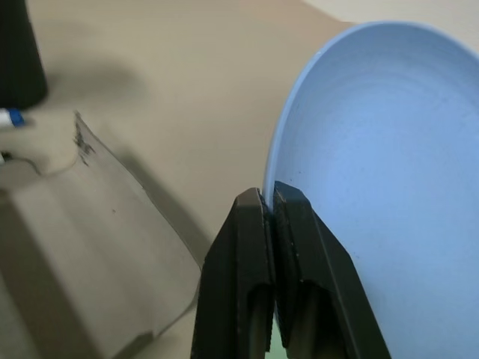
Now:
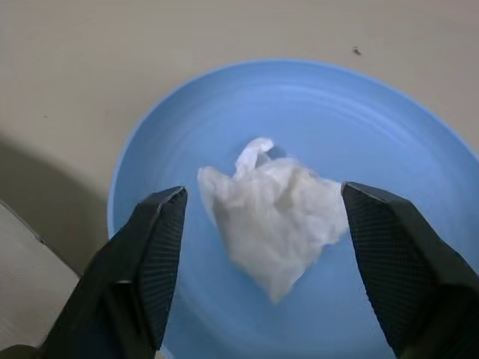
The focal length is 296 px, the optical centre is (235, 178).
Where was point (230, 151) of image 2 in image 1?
hidden
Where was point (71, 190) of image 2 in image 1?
[191, 228]
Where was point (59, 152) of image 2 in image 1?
[186, 196]
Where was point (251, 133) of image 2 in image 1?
hidden
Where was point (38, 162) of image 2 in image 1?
[172, 200]
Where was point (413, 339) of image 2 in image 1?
on the gripper
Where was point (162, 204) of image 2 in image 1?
on the gripper
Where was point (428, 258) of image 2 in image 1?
on the gripper
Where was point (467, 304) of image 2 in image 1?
on the gripper
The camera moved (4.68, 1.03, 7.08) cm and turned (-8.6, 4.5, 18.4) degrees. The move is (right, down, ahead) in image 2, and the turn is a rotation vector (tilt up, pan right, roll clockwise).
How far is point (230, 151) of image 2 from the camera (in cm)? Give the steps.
In image 1: hidden, so can't triangulate
Depth ≈ 17.8 cm
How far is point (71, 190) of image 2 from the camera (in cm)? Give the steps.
In image 1: (191, 228)
Lens distortion: small
Corrected for the turn = (191, 228) rotated by (8.6, -4.5, -18.4) degrees = (179, 199)
Parallax in x = 179 − 71 = 108 px
Pixels from centre = 179 − 235 = -56 px
Depth = (focal length × move right − pixels from centre × move ahead) ÷ parallax = (296 × 4.68 − (-56) × 7.08) ÷ 108 = (1385.28 − (-396.48)) ÷ 108 = 1781.76 ÷ 108 = 16.5 cm
